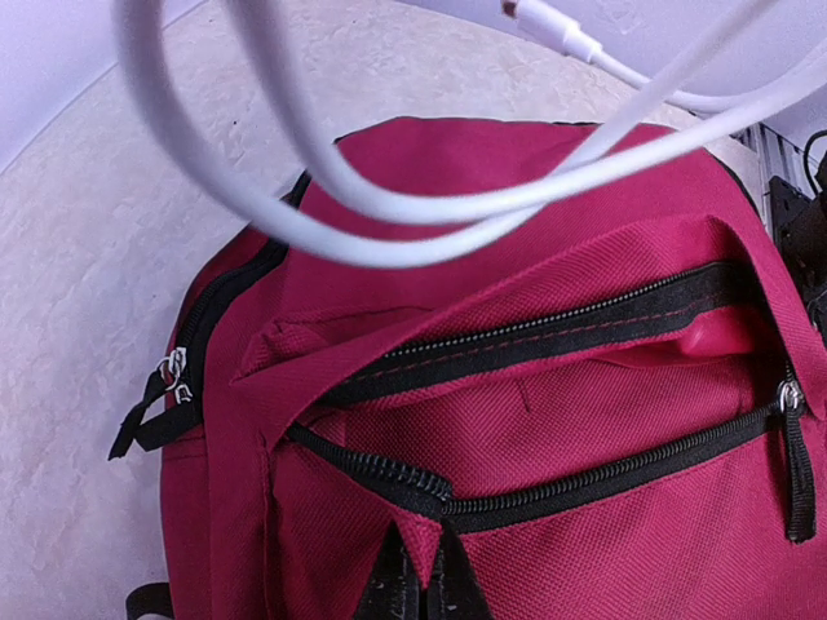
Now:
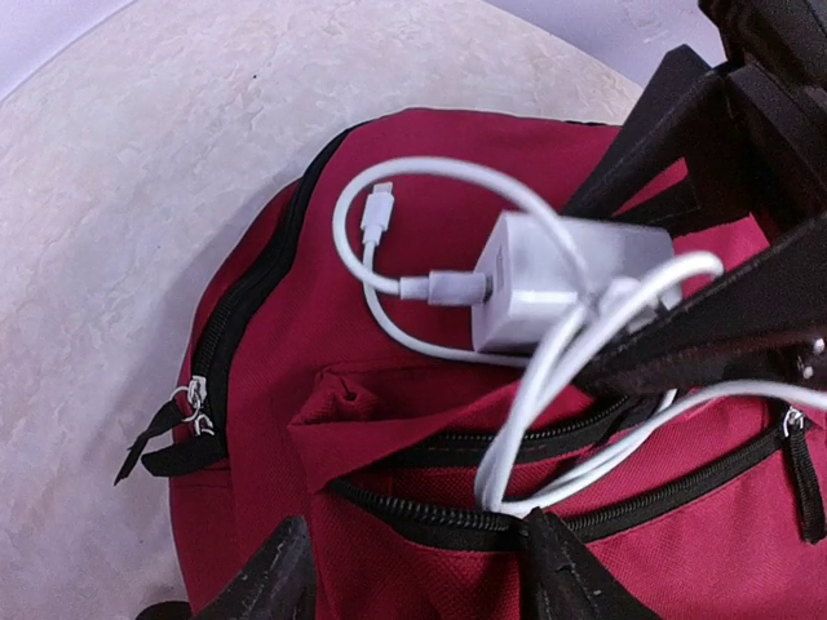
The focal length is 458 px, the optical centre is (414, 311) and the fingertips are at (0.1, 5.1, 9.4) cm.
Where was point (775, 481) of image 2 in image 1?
[762, 467]
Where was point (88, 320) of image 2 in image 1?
[95, 370]
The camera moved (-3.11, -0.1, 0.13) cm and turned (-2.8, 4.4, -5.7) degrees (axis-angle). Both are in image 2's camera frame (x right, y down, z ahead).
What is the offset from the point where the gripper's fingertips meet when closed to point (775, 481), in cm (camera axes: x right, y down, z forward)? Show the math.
Match in image 1: (762, 467)
Lens distortion: too large to triangulate
Depth by eye ≈ 12.5 cm
Right of the camera ≈ 13.5 cm
Down from the camera ≈ 6.4 cm
From the fingertips = (right, down, depth) − fingertips = (13.5, 6.4, 12.5) − (0.1, 5.1, 9.4) = (13.4, 1.3, 3.1) cm
If I closed now, would that point be between the fingertips? no
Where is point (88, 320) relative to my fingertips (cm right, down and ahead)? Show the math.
Match in image 1: (95, 370)
Lens distortion: too large to triangulate
Depth by eye ≈ 23.0 cm
Right of the camera ≈ -19.9 cm
Down from the camera ≈ 0.6 cm
From the fingertips = (right, down, depth) − fingertips = (-19.9, 0.6, 23.0) − (0.1, 5.1, 9.4) = (-20.0, -4.5, 13.6) cm
If I closed now, would that point be between the fingertips? no
